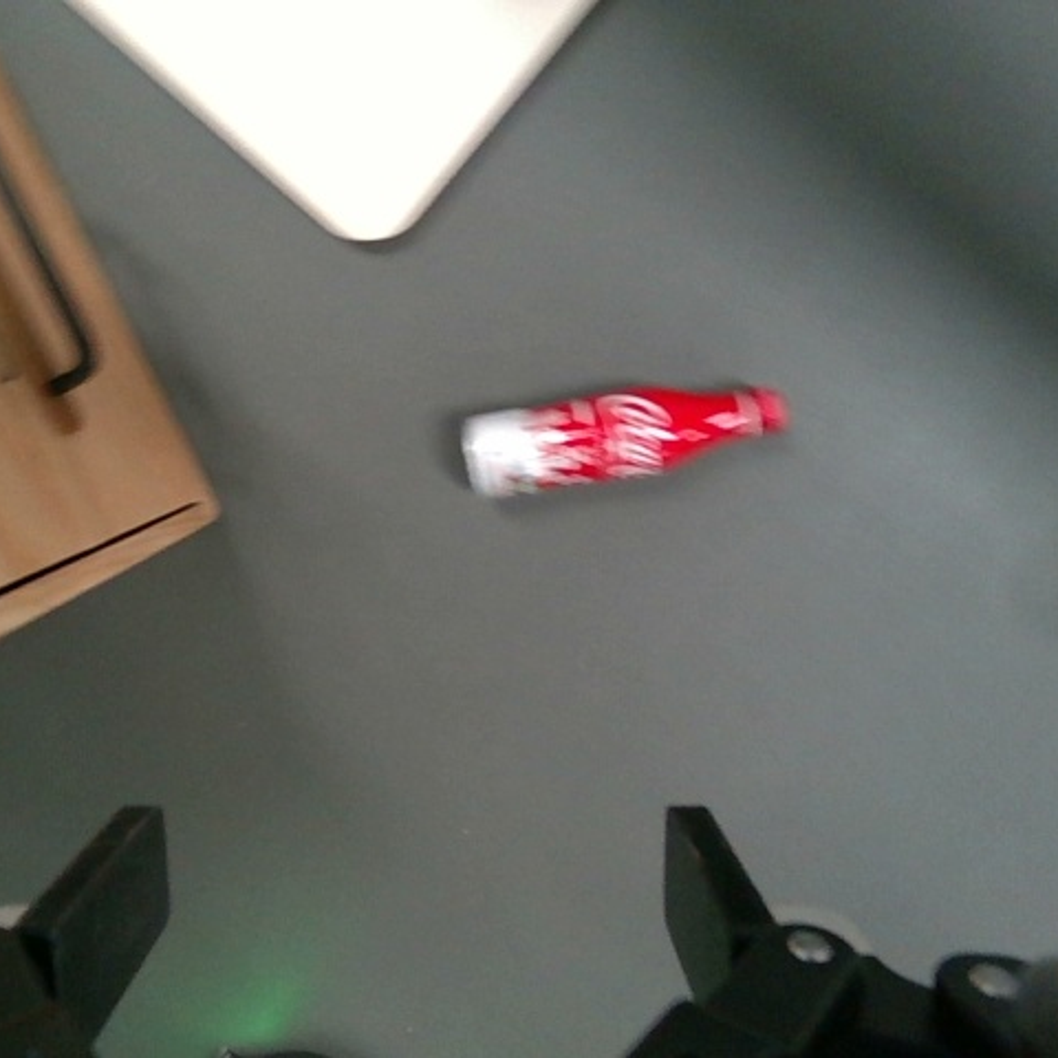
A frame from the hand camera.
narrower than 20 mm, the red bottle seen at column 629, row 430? no
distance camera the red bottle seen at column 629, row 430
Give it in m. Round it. 0.52 m
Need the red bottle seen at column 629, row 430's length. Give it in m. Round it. 0.20 m
